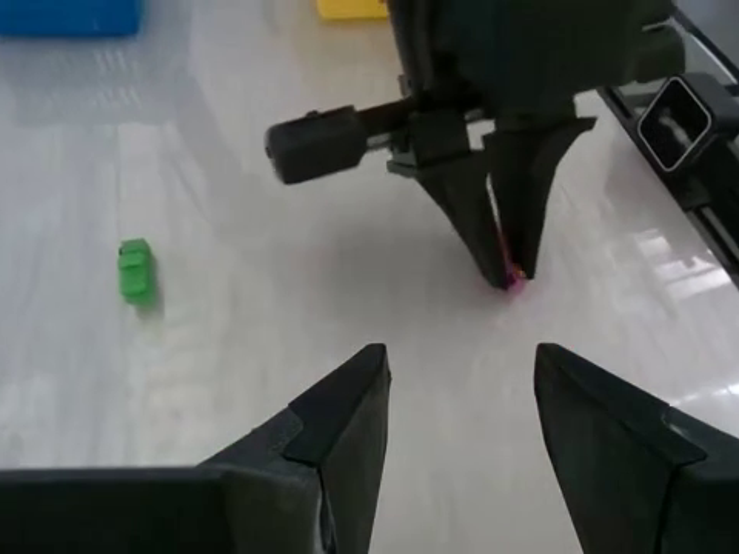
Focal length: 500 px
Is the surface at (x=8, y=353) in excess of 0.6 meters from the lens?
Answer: no
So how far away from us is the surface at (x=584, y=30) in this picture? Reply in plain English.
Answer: Close to 0.159 meters.
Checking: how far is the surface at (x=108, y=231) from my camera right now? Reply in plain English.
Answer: Estimated at 0.262 meters.
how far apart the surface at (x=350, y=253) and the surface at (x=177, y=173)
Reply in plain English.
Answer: 0.107 meters
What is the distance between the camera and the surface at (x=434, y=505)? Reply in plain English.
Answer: It's about 0.201 meters away.
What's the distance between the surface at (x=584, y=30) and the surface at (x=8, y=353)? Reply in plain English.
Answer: 0.261 meters or so.
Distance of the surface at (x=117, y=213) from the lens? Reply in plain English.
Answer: Maybe 0.269 meters.
